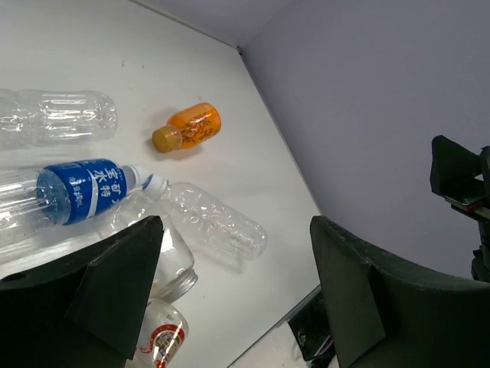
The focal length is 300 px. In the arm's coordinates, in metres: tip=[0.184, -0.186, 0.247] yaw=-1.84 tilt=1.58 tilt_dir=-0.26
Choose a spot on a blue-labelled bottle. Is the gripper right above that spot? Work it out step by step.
Blue-labelled bottle: pixel (66, 193)
Where the gripper would land: (65, 324)
Error right in the image ≈ -0.053 m
Error up in the image ≈ 0.096 m
Image right, in the arm's axes = (cos(yaw), sin(yaw)) = (cos(-1.84), sin(-1.84)) = (-0.266, -0.964)
Image up, in the arm's axes = (-sin(yaw), cos(yaw)) = (0.964, -0.266)
Move = error right · image right + error up · image up = -0.053 · (-0.266, -0.964) + 0.096 · (0.964, -0.266) = (0.107, 0.026) m
Goal = tip + move = (0.184, -0.186) + (0.107, 0.026) = (0.291, -0.160) m
Length of the move = √(0.107² + 0.026²) = 0.110 m
Lined up (within 0.02 m)? 0.110 ≥ 0.02, so no
